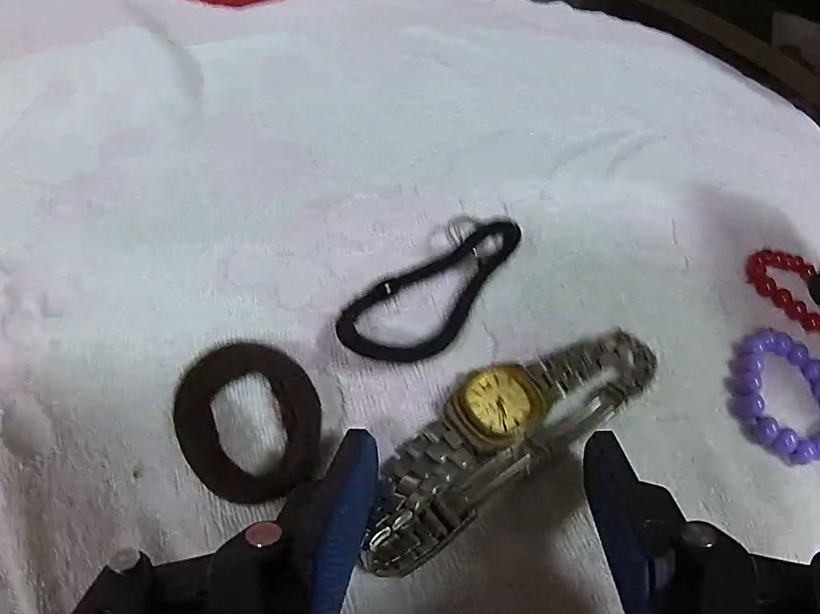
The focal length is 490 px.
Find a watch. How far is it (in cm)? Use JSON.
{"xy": [506, 416], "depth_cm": 13.1}
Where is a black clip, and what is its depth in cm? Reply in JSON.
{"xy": [501, 230], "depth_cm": 17.2}
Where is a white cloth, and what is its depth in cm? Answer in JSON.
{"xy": [105, 176], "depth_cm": 17.3}
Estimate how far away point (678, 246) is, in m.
0.198
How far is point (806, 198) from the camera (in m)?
0.285
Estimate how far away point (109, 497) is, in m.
0.098
